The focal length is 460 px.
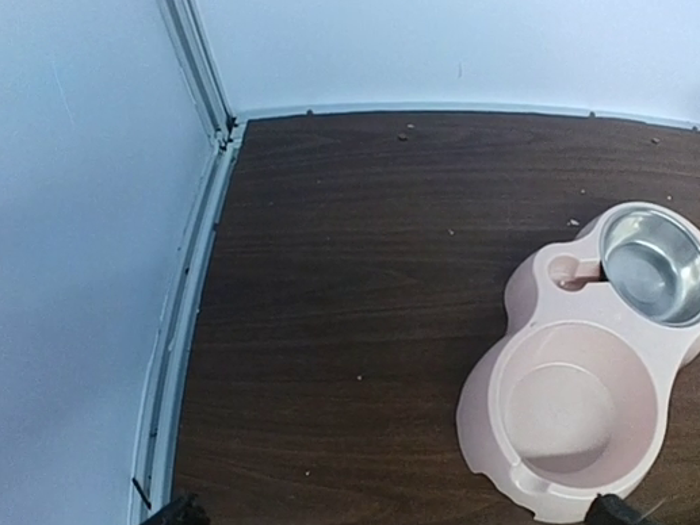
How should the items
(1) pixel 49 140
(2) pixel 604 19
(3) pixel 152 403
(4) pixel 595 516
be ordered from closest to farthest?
(4) pixel 595 516, (1) pixel 49 140, (3) pixel 152 403, (2) pixel 604 19

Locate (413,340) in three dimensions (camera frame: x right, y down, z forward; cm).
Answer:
(5.2, 6.4, 36.6)

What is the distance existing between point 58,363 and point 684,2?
28.12 inches

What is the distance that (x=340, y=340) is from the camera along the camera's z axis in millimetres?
373

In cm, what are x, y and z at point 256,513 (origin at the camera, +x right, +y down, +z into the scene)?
(-7.4, 18.6, 30.1)

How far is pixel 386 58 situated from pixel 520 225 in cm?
25.5

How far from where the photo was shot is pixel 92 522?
10.99 inches

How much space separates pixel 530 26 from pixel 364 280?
34.8 cm

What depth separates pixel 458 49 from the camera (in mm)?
487

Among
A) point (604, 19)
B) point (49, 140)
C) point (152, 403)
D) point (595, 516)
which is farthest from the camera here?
point (604, 19)

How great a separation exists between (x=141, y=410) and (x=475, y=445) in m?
0.297

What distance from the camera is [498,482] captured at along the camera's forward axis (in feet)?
0.891

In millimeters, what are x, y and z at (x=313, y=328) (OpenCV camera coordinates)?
(-31, 55, 382)

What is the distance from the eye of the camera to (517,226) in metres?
0.419

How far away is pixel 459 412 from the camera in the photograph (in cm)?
32.3

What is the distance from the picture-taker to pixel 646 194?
0.427m

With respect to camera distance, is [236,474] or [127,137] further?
[127,137]

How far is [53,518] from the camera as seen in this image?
241 millimetres

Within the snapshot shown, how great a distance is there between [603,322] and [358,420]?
0.201 meters

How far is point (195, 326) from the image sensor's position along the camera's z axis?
0.397 metres

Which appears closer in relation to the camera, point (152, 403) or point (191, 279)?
point (152, 403)

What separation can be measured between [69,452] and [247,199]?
0.302 meters

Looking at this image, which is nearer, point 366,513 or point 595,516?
point 595,516
